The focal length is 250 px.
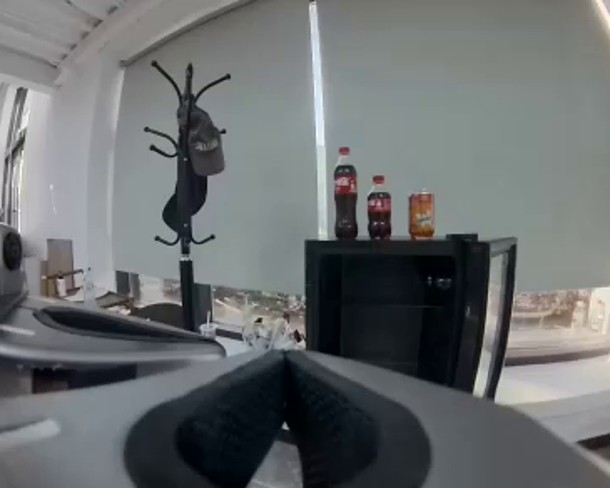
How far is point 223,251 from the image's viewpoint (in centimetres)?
135.6

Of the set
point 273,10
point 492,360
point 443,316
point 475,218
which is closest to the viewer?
point 443,316

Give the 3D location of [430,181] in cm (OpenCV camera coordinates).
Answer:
(54.3, -26.3, 101.5)

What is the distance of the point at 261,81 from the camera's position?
121.9 centimetres

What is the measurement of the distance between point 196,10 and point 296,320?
217.3 centimetres

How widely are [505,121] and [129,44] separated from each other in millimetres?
2667

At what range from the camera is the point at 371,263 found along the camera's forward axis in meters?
0.871

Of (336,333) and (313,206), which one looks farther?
(313,206)

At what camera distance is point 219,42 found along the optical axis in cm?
129.1

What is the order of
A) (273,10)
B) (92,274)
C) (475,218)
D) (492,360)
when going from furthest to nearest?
(92,274) → (273,10) → (475,218) → (492,360)

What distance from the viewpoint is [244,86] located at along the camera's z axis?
125.2 centimetres

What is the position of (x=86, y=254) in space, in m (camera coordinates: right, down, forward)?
(-1.731, 0.114, 1.601)

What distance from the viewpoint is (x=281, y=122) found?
1.202m

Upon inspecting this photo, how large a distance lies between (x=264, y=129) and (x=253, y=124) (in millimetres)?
84

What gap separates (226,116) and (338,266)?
3.574 feet

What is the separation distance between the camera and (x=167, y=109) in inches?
56.97

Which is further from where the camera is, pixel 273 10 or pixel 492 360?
pixel 273 10

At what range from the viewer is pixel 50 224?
5.989 feet

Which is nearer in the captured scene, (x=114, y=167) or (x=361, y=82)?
(x=361, y=82)

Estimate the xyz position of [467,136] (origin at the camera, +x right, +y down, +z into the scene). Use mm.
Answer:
(709, -453, 943)

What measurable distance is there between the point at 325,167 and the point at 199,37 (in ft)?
4.463

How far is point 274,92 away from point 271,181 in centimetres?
49.0

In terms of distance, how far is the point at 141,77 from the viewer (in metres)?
1.540
